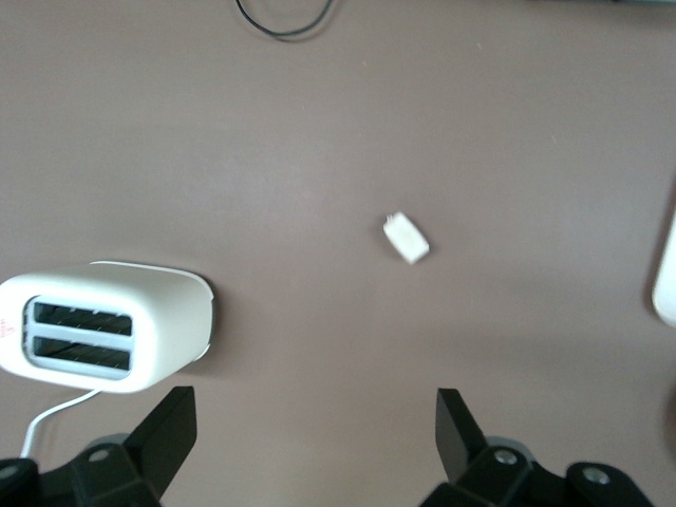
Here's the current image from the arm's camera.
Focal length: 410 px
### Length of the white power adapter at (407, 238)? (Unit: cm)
about 7.5 cm

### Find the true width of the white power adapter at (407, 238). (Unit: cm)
about 4.1 cm

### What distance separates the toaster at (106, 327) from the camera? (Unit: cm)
about 49.8 cm

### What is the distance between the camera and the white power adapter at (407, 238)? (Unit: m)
about 0.555 m

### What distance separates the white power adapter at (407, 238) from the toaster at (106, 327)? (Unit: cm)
about 39.8 cm

